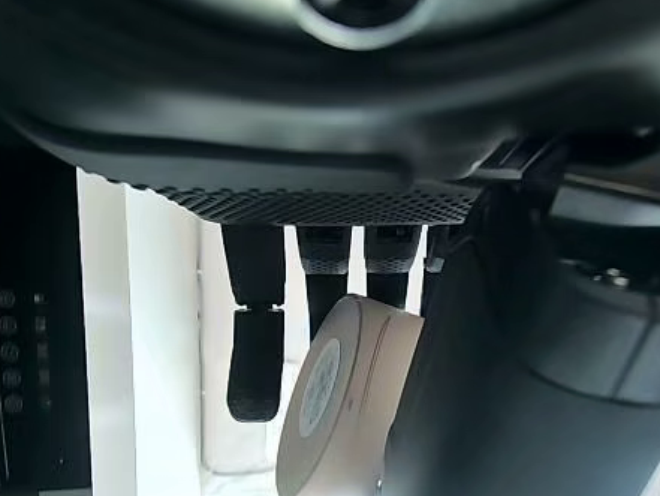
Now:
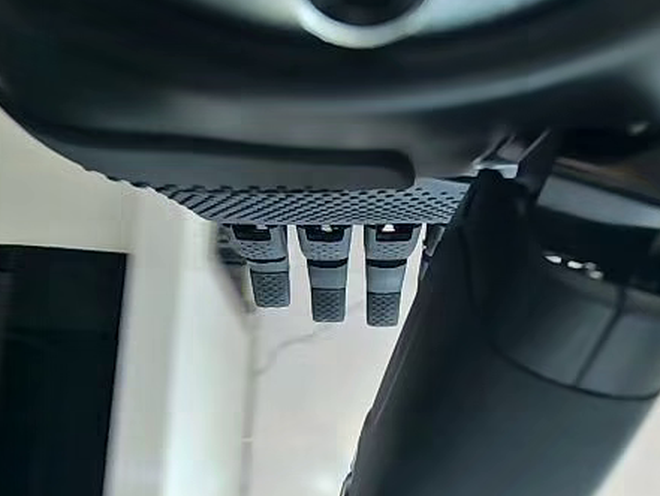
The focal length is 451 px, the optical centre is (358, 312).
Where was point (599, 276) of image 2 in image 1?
on the gripper
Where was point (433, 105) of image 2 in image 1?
on the gripper
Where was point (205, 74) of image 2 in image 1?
on the gripper
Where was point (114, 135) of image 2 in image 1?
on the gripper
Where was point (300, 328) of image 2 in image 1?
hidden
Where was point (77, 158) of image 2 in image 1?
on the gripper
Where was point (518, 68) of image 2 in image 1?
on the gripper
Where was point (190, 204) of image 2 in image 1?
on the gripper
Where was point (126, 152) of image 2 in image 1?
on the gripper
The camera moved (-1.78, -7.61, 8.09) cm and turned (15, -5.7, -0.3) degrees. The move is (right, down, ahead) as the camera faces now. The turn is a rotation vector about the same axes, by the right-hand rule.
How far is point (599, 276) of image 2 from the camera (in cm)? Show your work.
Match in image 1: it moves with the camera, so can't triangulate
Depth by eye ≈ 5.1 cm
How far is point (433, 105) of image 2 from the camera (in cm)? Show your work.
Match in image 1: it moves with the camera, so can't triangulate
Depth by eye ≈ 5.1 cm
